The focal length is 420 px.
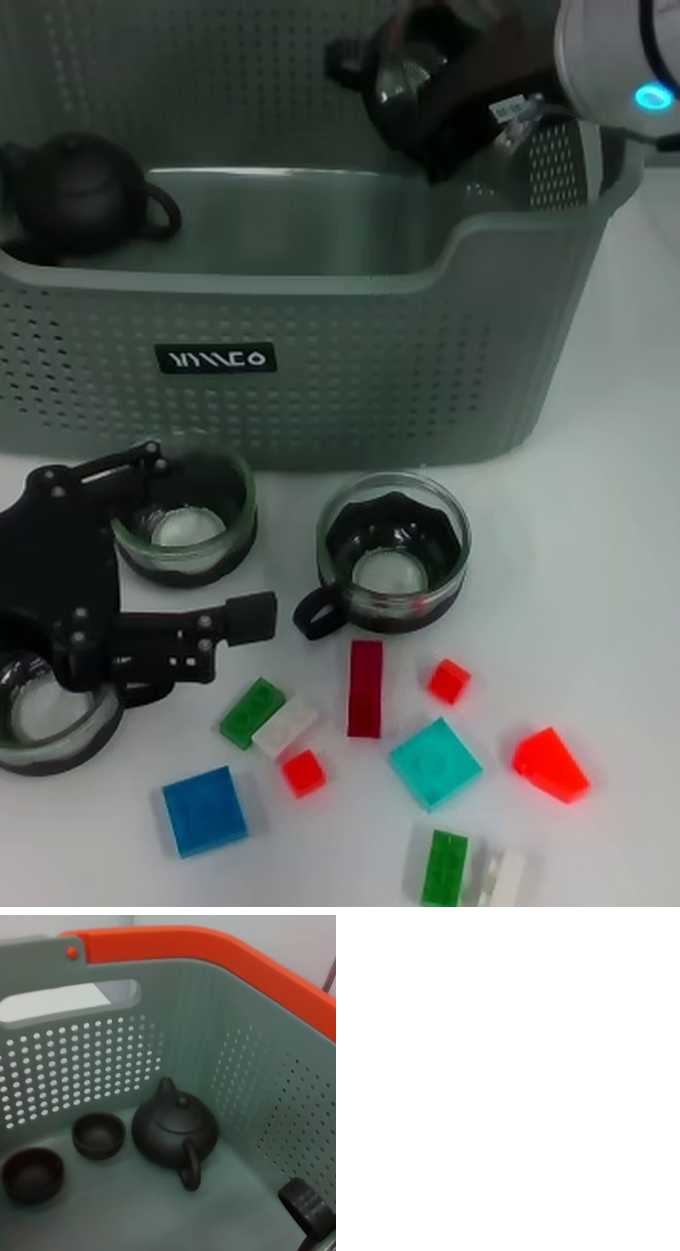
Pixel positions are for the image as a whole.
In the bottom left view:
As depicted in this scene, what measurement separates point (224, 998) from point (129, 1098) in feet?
0.461

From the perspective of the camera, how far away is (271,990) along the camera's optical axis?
0.333 meters

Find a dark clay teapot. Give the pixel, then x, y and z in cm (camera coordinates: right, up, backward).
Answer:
[173,1132], at (0.5, -4.6, -38.6)

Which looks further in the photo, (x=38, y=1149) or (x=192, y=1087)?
(x=192, y=1087)

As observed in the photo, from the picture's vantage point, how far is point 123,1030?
0.378m

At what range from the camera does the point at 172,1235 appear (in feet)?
1.171

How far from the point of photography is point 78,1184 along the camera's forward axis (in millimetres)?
382

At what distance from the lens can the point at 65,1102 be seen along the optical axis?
1.296 ft

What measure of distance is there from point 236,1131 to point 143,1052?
12.1 cm

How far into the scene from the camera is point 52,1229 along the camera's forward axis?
13.72 inches

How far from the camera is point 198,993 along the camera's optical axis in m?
0.384

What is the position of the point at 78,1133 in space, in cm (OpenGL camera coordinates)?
(-8.4, -4.8, -40.4)

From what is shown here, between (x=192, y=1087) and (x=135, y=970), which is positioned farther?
(x=192, y=1087)

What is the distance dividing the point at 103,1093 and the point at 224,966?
0.537ft

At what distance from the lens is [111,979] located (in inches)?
13.07

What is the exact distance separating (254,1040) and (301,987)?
0.223 feet

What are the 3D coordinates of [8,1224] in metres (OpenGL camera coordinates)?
(-0.127, -0.113, -0.347)

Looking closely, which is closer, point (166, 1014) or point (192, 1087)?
point (166, 1014)
